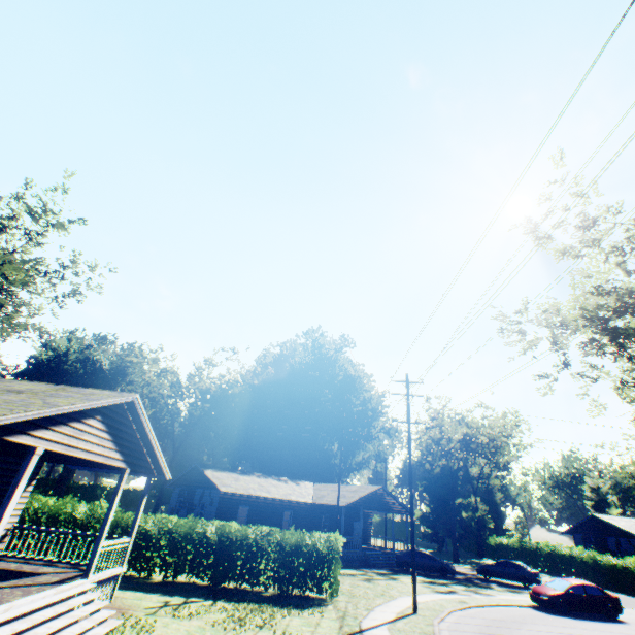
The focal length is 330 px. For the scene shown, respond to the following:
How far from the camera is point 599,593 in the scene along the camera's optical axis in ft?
63.8

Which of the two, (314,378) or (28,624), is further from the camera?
(314,378)

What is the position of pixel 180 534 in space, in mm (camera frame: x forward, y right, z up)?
(16886, -7049, -11320)

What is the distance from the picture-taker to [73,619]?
8.91 m

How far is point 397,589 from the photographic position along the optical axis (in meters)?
20.0

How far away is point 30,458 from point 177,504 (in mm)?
29443

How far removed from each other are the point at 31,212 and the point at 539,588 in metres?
48.1

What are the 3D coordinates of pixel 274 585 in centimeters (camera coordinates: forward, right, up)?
(1614, -211, -1338)

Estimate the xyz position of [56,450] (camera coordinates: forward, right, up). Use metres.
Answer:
(8.93, -7.09, -3.68)

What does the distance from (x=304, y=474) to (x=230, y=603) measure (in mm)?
35927

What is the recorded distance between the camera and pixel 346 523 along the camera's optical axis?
35837 millimetres

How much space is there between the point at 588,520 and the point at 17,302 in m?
70.9

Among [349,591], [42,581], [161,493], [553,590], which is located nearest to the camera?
[42,581]

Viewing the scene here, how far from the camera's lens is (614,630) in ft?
53.9

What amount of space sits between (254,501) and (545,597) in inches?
864

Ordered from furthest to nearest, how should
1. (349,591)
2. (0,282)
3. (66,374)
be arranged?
(66,374) → (0,282) → (349,591)

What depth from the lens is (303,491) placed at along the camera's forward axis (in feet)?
115

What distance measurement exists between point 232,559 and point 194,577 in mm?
3399

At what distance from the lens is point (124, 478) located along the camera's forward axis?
40.9 ft

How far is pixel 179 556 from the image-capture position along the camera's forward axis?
1618cm

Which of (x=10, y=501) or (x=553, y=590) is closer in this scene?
(x=10, y=501)

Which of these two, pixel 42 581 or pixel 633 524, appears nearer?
pixel 42 581

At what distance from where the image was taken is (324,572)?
55.8ft
